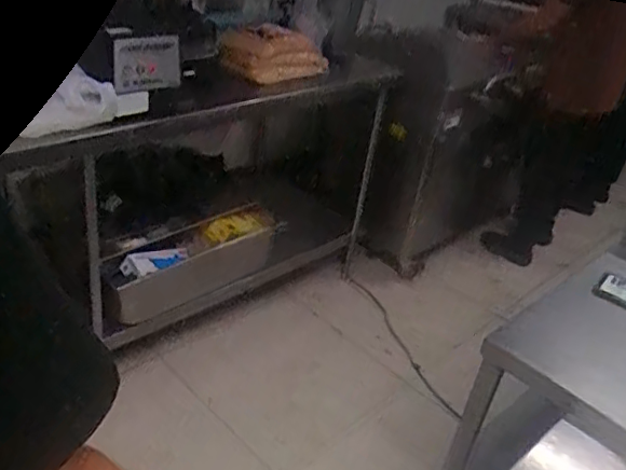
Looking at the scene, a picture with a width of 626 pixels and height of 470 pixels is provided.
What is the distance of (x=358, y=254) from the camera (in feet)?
7.119

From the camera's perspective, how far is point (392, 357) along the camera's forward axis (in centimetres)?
198.9

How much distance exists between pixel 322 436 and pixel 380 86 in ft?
3.345

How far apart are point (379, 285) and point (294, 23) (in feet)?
2.986

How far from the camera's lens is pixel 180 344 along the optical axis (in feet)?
6.599

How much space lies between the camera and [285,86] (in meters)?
1.805

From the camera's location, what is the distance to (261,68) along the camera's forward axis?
5.971ft

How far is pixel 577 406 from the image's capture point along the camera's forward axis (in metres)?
0.932

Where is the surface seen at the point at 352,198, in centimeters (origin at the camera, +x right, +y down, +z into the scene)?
(13.0, -11.9, 205.6)

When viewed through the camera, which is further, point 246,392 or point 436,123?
point 246,392

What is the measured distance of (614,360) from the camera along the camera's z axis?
1194 millimetres

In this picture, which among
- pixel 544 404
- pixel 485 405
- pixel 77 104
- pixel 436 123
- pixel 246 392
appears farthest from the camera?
pixel 246 392

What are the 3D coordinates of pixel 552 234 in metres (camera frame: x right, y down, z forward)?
(1.020, -0.002, 2.664)

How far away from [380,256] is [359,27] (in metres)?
0.765

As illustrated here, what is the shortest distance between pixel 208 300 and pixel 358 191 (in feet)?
1.928

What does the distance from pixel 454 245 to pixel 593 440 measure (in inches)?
54.01

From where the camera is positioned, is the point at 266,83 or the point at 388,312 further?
the point at 388,312

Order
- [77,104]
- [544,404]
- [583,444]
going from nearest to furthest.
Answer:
[583,444] < [544,404] < [77,104]

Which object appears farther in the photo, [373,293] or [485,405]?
[373,293]

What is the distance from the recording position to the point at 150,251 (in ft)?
5.780

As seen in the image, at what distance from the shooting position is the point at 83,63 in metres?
1.292

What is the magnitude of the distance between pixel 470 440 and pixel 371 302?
97.5cm

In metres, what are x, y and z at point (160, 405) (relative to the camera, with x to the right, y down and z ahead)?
(-0.438, 0.491, 1.790)
